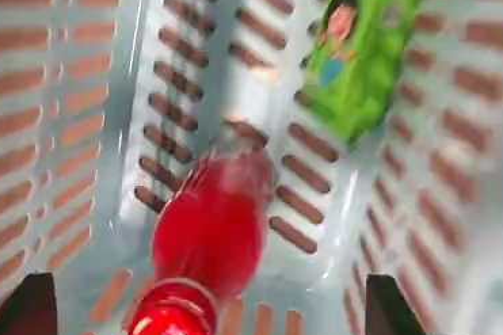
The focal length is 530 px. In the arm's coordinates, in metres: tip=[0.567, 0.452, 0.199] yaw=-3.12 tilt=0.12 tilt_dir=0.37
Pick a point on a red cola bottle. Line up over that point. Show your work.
Red cola bottle: at (208, 235)
Going straight down, the gripper lands at: (243, 195)
Offset right in the image ~ -0.011 m
Offset up in the image ~ -0.006 m
Image right, in the arm's axes = (cos(yaw), sin(yaw)) = (cos(-3.12), sin(-3.12)) = (-1.000, -0.022)
Image up, in the arm's axes = (-sin(yaw), cos(yaw)) = (0.022, -1.000)
Move = offset right * image right + offset up * image up = -0.011 * (-1.000, -0.022) + (-0.006) * (0.022, -1.000) = (0.011, 0.006) m
Target = tip + move = (0.567, 0.452) + (0.011, 0.006) = (0.578, 0.458) m
Distance to move = sqrt(0.011**2 + 0.006**2) = 0.013 m
Lined up before moving (within 0.02 m)? 0.013 < 0.02, so yes
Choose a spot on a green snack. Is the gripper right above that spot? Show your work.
Green snack: at (364, 33)
Going straight down, the gripper lands at: (243, 195)
Offset right in the image ~ 0.055 m
Offset up in the image ~ 0.067 m
Image right, in the arm's axes = (cos(yaw), sin(yaw)) = (cos(-3.12), sin(-3.12)) = (-1.000, -0.022)
Image up, in the arm's axes = (-sin(yaw), cos(yaw)) = (0.022, -1.000)
Move = offset right * image right + offset up * image up = 0.055 * (-1.000, -0.022) + 0.067 * (0.022, -1.000) = (-0.054, -0.068) m
Target = tip + move = (0.567, 0.452) + (-0.054, -0.068) = (0.513, 0.384) m
Distance to move = sqrt((-0.054)**2 + (-0.068)**2) = 0.087 m
Lined up (within 0.02 m)? 0.087 >= 0.02, so no
